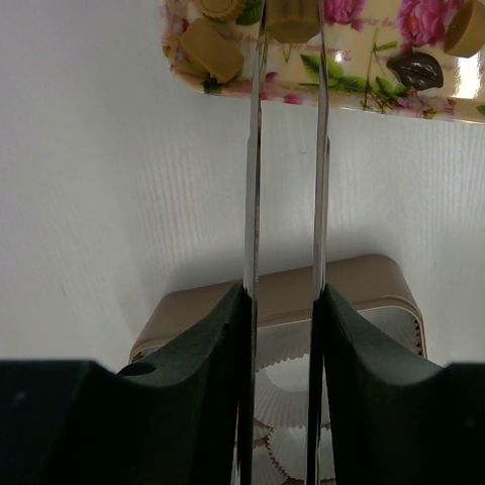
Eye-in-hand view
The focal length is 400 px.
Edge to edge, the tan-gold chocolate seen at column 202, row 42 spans 19 mm.
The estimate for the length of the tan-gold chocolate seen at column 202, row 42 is 33 mm.
